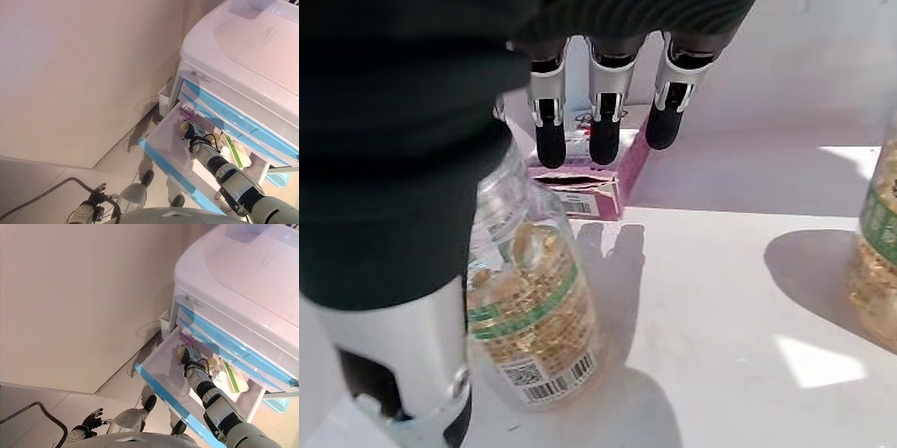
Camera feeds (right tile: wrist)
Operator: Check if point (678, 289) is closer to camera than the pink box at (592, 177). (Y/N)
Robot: Y
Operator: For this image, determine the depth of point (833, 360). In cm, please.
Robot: 13.8 centimeters
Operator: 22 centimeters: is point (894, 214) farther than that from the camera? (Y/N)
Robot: N
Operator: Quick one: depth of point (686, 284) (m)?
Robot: 0.182 meters
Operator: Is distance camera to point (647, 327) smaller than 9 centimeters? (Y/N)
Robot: N
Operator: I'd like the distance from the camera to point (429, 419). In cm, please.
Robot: 6.8 centimeters
